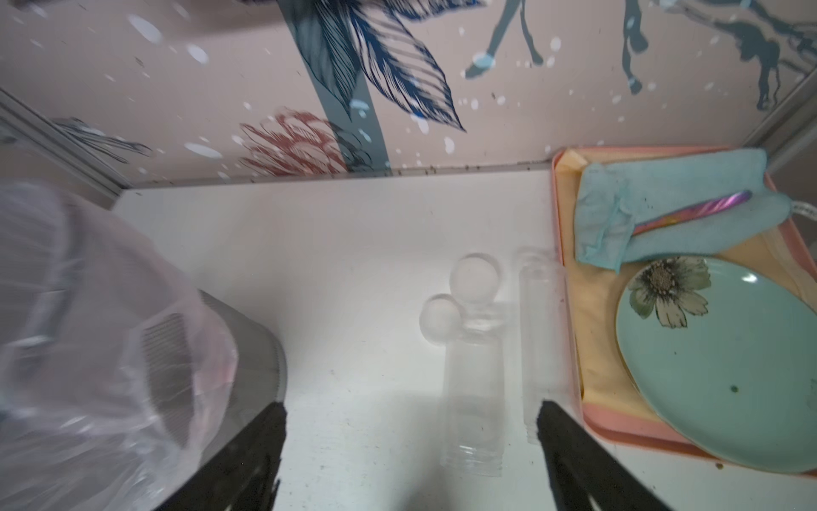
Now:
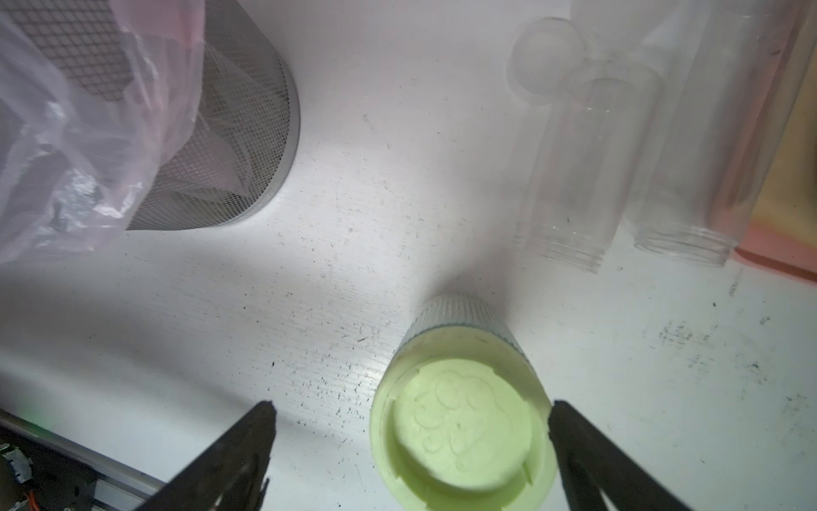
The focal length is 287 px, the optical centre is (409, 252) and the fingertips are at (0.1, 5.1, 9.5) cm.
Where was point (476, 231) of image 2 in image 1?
[419, 449]
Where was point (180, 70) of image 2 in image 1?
[218, 399]
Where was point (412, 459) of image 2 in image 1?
out of view
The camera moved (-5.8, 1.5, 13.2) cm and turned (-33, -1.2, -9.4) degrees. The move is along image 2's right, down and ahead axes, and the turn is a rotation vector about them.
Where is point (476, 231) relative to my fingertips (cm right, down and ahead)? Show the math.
Same point in image 1: (419, 449)
Lens distortion: small
Corrected for the turn = (419, 449) rotated by (33, 1.2, 9.4) degrees = (409, 260)
Parallax in x = 409 - 476 = -67 px
Pixels from centre = 409 - 409 = 0 px
Depth = (focal length * move right - pixels from centre * move ahead) / parallax = (287 * (-5.8) - 0 * 13.2) / (-67) = (-1664.6 - 0) / (-67) = -1664.6 / (-67) = 24.8 cm
Right of the camera = (x - centre x) * depth / focal length = (476 - 409) * 24.8 / 287 = 5.8 cm
Down from the camera = (y - centre y) * depth / focal length = (231 - 252) * 24.8 / 287 = -1.8 cm
From the fingertips = (right, down, depth) - fingertips = (5.8, -1.8, 24.8) - (0.1, 5.1, 9.5) = (5.7, -6.9, 15.3) cm
Between the fingers? no
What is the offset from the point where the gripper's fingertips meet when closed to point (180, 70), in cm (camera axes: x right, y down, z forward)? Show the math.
Same point in image 1: (218, 399)
Lens distortion: small, but non-square pixels can throw off triangulation
Depth by eye ≈ 12.8 cm
Right of the camera ≈ -10.3 cm
Down from the camera ≈ -7.6 cm
From the fingertips = (right, down, depth) - fingertips = (-10.3, -7.6, 12.8) - (0.1, 5.1, 9.5) = (-10.4, -12.7, 3.3) cm
Between the fingers? no
